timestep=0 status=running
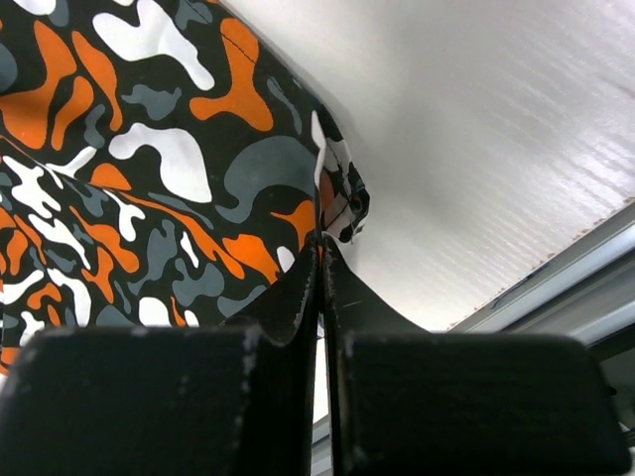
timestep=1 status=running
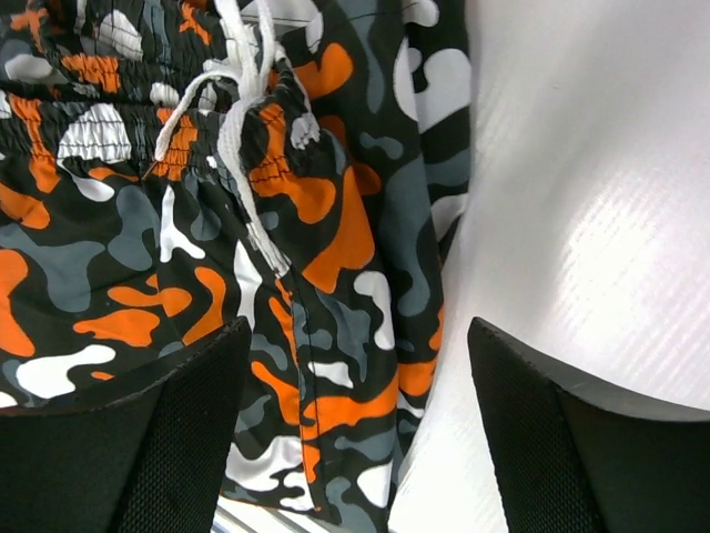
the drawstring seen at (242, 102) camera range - 0.14 meters.
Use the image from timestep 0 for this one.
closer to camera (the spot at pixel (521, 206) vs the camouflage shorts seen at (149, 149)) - The spot at pixel (521, 206).
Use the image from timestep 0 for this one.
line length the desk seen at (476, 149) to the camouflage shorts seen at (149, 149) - 0.16 meters.
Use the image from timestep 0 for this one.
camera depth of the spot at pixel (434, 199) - 0.18 meters.
